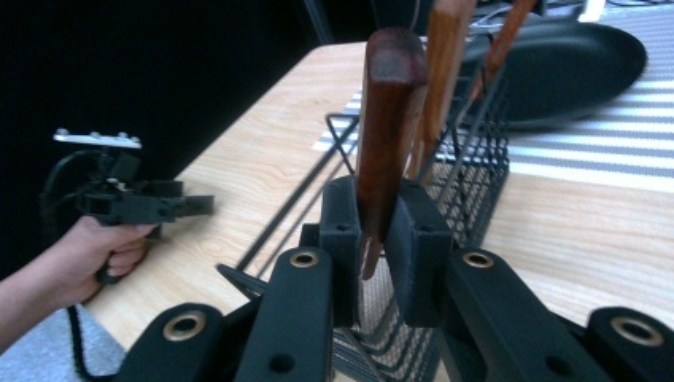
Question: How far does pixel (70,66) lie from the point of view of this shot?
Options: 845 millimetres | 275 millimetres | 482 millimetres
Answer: 845 millimetres

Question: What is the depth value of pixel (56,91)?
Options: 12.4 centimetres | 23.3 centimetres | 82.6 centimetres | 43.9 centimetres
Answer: 82.6 centimetres

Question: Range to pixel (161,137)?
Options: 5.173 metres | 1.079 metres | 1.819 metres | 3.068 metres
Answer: 1.079 metres

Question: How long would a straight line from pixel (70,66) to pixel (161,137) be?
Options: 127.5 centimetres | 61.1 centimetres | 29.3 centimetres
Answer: 29.3 centimetres

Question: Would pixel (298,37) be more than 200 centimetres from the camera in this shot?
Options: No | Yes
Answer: No

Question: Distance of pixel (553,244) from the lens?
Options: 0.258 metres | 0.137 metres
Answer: 0.258 metres

